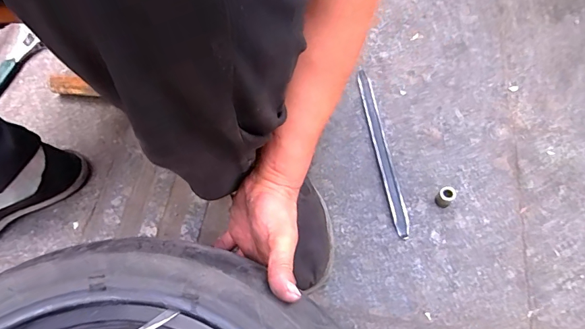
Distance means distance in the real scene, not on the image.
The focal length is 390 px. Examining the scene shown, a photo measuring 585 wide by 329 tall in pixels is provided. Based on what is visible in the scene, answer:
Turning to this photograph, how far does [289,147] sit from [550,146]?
43.3cm

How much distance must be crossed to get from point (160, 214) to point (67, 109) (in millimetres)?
278

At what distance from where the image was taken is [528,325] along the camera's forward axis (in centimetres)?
46.8

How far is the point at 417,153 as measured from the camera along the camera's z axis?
0.58 metres

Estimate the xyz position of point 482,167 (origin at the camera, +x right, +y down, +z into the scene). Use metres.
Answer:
(0.280, 0.004, 0.567)

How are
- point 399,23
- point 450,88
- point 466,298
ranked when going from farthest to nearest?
point 399,23 > point 450,88 > point 466,298

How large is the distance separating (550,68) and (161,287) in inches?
26.56

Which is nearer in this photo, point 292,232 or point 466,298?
point 292,232

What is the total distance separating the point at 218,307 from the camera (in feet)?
1.19

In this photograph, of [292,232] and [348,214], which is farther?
[348,214]

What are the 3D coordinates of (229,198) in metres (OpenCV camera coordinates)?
(-0.093, 0.050, 0.560)

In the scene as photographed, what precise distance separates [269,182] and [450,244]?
0.908 ft

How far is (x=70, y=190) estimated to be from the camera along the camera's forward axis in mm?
582

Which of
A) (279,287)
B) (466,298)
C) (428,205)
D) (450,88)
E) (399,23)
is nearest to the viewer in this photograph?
(279,287)

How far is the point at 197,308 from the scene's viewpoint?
1.204 ft

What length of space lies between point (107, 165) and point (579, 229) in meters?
0.69

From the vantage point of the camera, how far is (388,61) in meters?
0.67

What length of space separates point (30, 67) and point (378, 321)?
2.433 ft

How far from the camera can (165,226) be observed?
0.55 metres

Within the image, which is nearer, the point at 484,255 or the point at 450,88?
the point at 484,255

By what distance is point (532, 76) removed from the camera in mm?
636

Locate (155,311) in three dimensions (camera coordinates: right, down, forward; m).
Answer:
(-0.136, 0.146, 0.376)

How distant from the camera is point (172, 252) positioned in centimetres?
38.3
